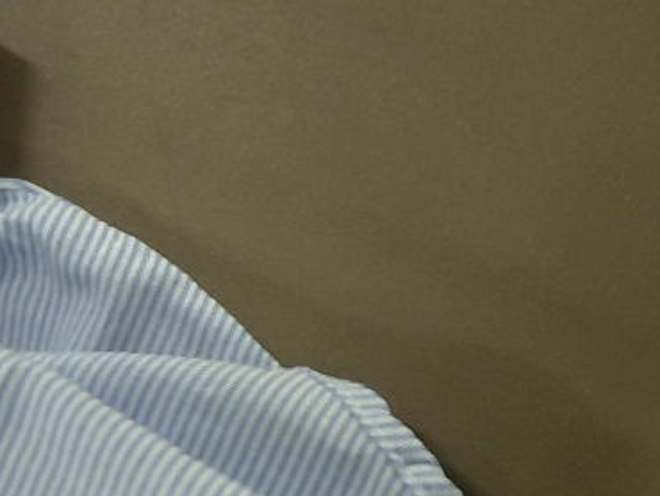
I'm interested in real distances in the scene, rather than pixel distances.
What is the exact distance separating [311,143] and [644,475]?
0.321 feet

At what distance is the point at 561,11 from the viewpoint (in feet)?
0.569

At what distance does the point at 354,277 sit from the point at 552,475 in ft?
0.190

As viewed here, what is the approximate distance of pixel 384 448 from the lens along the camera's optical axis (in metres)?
0.154

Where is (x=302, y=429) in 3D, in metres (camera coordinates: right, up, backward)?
(-0.005, -0.035, -0.157)

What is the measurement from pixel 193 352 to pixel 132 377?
0.015 m

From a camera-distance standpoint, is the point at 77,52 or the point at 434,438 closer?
the point at 434,438

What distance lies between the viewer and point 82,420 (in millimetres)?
162

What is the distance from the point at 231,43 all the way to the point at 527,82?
2.57 inches

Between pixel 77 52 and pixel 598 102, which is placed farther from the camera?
pixel 77 52

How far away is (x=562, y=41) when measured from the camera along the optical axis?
17.2cm

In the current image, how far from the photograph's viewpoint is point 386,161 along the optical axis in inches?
6.98

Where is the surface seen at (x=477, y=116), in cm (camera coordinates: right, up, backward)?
(3.1, 2.8, -17.4)

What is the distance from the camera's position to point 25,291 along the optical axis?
188 mm

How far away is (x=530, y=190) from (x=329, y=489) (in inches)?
2.88

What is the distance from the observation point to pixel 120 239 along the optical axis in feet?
0.602

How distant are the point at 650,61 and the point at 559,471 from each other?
0.282ft

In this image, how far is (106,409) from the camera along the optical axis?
0.162 meters

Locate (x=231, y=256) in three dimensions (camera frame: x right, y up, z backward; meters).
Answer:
(-0.022, -0.002, -0.182)

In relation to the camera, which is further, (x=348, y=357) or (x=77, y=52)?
(x=77, y=52)

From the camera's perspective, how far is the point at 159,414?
167mm
